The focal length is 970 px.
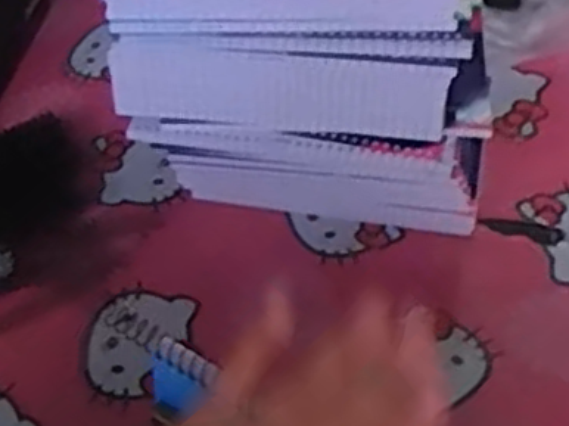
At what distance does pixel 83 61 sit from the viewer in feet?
2.706

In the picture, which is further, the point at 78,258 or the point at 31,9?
the point at 31,9

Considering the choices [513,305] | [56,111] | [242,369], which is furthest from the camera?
[56,111]

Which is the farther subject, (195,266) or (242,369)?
(195,266)

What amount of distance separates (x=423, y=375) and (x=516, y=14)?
44.9 cm

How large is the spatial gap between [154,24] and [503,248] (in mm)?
285

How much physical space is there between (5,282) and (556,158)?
407 mm

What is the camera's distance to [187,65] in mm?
567

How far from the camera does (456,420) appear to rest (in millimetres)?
585

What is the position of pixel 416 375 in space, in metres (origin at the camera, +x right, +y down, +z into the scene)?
(0.048, 0.059, 0.362)

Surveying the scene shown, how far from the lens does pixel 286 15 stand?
1.778 feet

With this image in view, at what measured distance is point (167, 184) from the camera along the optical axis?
721 mm

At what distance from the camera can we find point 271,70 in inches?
22.10

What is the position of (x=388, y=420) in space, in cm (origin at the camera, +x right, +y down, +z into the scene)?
(3.8, 7.6, 36.7)

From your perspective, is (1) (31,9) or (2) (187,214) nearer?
(2) (187,214)

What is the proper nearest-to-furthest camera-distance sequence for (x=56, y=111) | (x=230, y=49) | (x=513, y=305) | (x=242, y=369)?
(x=242, y=369)
(x=230, y=49)
(x=513, y=305)
(x=56, y=111)

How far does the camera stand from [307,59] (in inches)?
21.71

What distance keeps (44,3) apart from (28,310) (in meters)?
0.319

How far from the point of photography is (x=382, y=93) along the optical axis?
1.819 ft

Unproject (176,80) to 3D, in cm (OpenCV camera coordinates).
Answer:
(-6.5, -8.0, 57.6)

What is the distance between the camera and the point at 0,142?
2.465 feet

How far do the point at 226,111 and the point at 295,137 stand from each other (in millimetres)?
46

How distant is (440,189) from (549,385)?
5.42 inches
